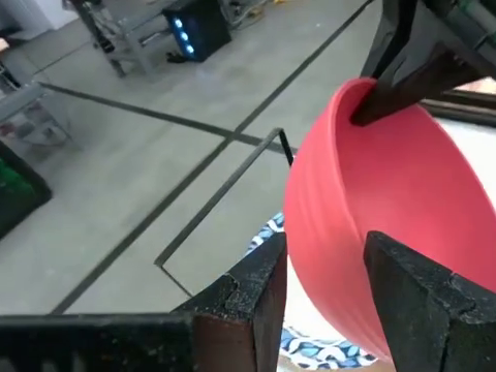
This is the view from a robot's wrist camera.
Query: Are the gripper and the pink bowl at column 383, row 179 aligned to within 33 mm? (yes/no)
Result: no
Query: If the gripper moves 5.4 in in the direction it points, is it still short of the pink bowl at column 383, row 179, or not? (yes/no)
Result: no
